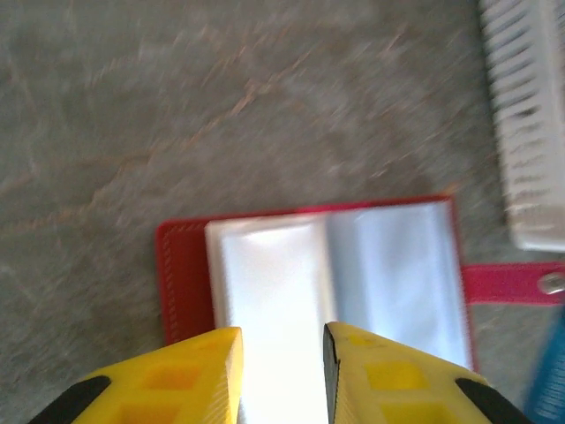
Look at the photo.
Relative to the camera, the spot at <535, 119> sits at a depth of 19.8 cm.
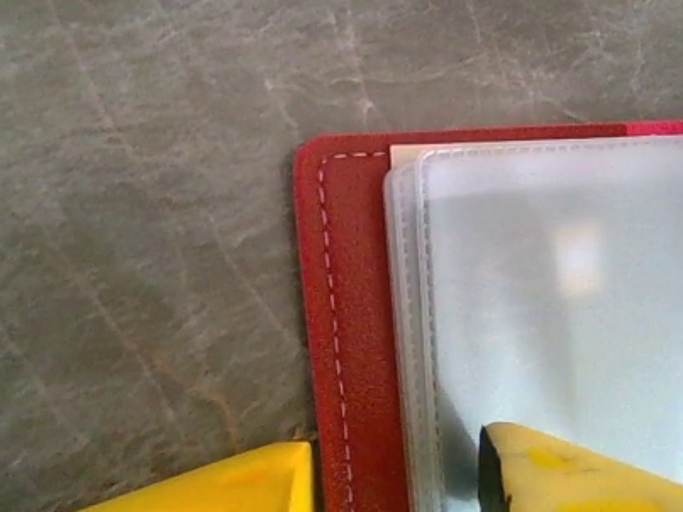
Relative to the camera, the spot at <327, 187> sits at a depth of 9.2 cm.
